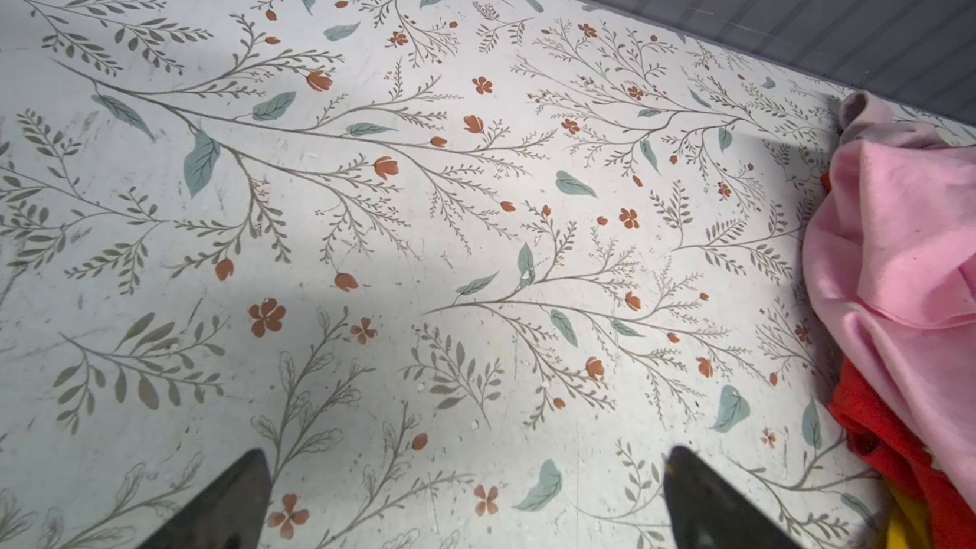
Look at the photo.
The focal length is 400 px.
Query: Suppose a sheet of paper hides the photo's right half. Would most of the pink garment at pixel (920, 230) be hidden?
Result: yes
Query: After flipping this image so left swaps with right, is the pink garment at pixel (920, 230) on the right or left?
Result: left
